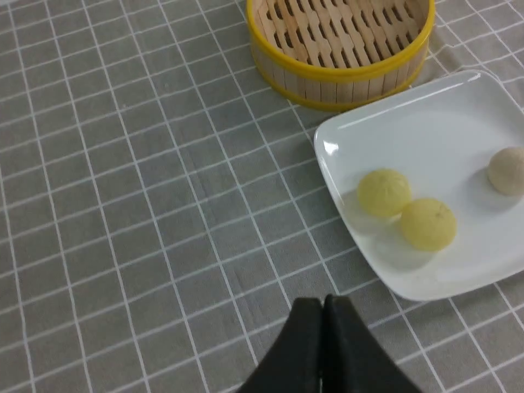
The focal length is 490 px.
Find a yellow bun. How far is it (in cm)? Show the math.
Pixel: (383, 192)
Edges: (369, 215), (398, 171)
Apparent size = sqrt((398 - 369)^2 + (215 - 171)^2) = 53 px
Actual size: about 5.2 cm
Depth = focal length * actual size / apparent size = 490 * 5.2 / 53 = 48.1 cm
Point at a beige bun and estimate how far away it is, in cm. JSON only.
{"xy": [515, 171], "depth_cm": 48.4}
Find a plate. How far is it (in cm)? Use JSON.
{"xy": [440, 120], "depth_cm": 55.7}
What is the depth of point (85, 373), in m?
0.45
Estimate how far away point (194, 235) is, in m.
0.51
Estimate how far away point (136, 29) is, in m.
0.64
